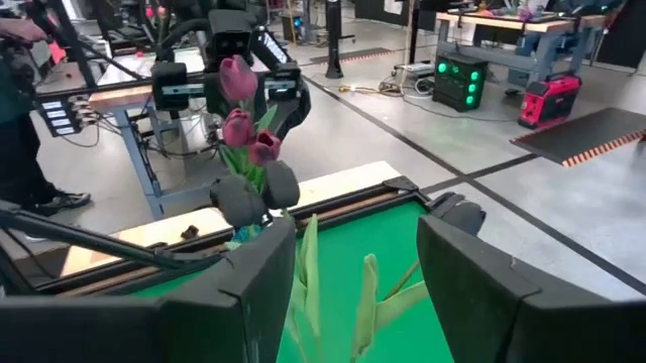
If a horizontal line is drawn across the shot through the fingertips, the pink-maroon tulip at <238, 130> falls above it.
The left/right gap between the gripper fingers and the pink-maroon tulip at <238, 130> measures 10 centimeters to the left.
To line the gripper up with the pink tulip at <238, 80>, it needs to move 11 centimeters to the left.
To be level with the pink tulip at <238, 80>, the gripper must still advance 30 centimeters.
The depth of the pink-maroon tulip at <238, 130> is 34 centimeters.
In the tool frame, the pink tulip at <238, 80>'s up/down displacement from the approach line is 3 centimeters up.
